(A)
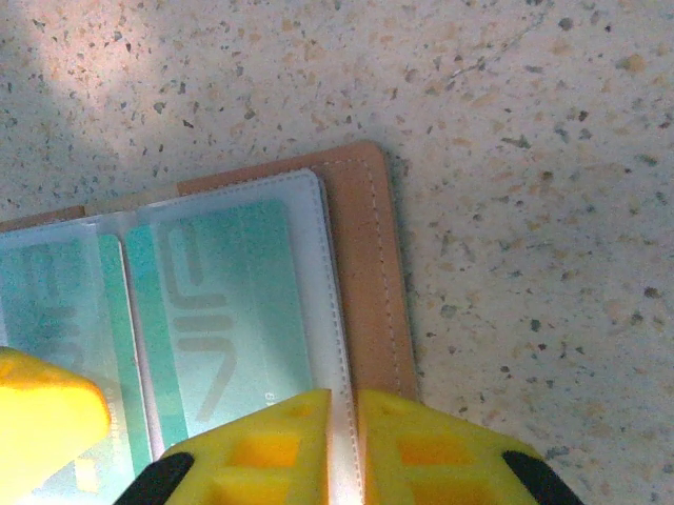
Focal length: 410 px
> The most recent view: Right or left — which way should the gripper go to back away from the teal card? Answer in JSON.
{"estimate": "right"}
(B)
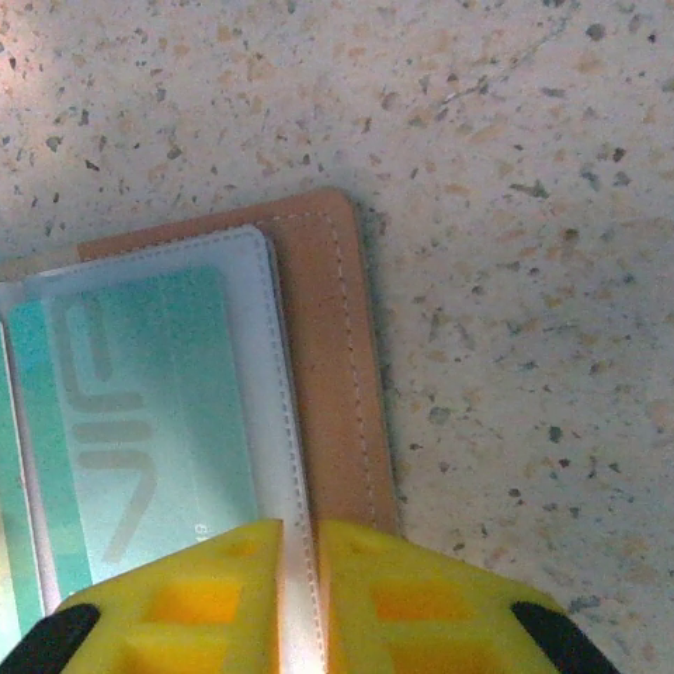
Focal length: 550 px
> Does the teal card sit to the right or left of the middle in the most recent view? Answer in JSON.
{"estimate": "left"}
